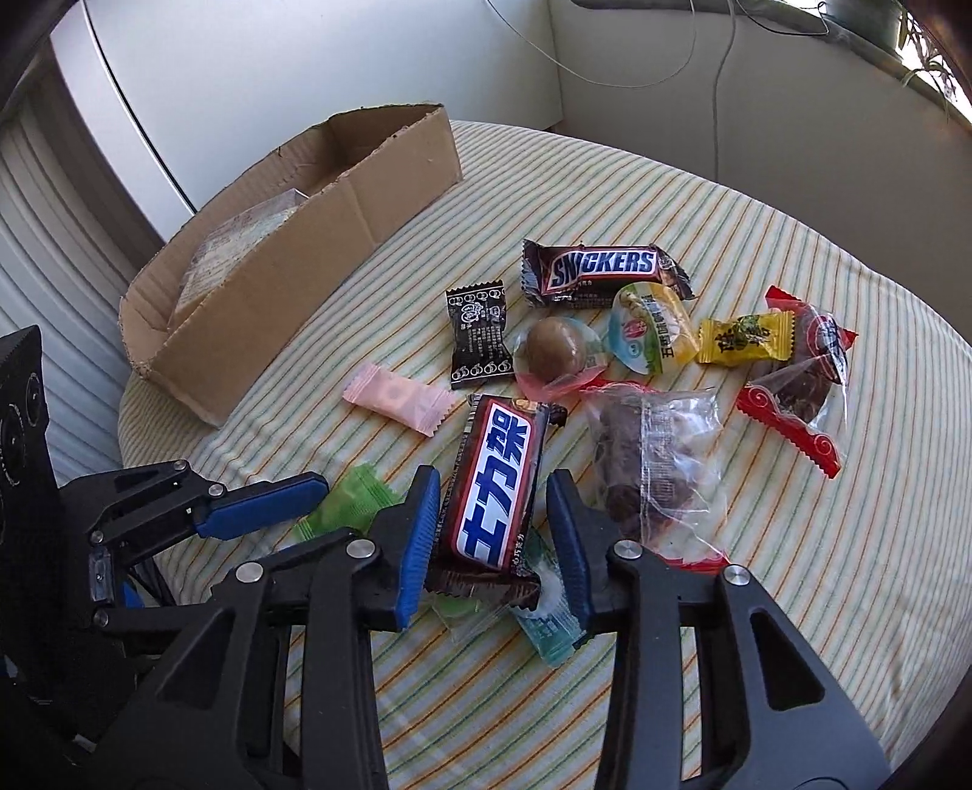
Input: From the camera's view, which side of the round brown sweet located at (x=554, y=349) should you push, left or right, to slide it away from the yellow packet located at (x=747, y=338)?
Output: right
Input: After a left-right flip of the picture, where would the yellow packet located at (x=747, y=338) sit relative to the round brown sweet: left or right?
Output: left
